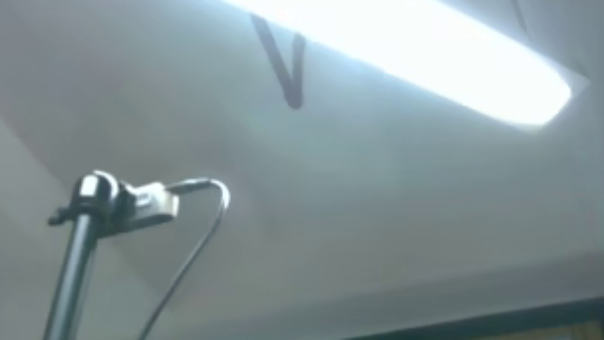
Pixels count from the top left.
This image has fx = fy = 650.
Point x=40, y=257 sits 328.0 centimeters from the camera.
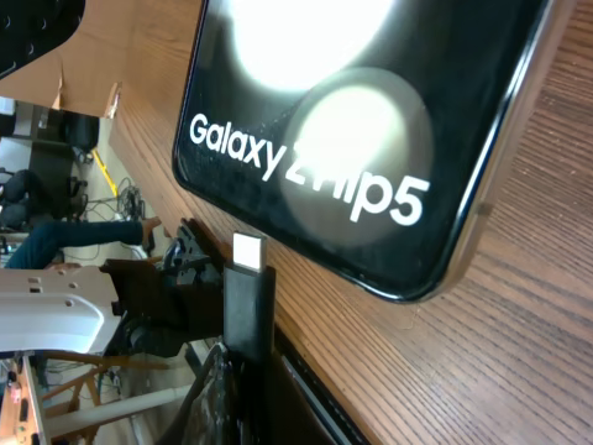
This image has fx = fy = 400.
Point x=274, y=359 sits 8.5 centimeters from the camera.
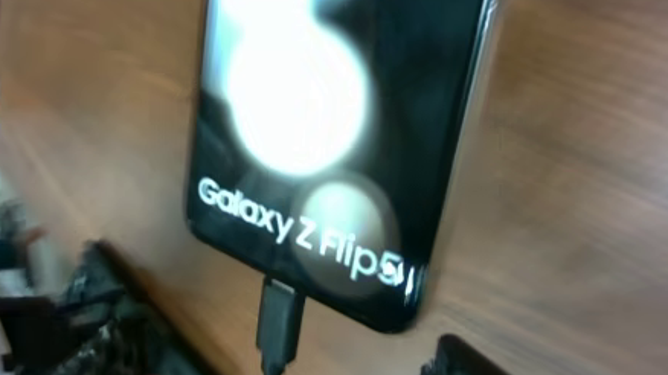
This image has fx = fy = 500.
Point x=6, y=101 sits 72.1 centimeters from the camera.
